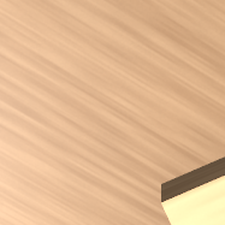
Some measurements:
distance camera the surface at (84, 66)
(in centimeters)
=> 19.5 centimetres
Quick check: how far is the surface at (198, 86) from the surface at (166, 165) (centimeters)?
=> 2.9 centimetres
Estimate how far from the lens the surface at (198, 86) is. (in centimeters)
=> 19.3 centimetres
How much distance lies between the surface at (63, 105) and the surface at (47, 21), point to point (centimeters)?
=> 2.7 centimetres
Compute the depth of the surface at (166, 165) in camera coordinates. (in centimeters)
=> 19.9 centimetres
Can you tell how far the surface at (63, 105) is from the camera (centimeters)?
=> 19.8 centimetres
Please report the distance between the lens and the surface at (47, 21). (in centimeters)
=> 19.4 centimetres
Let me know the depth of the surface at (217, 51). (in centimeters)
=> 19.1 centimetres
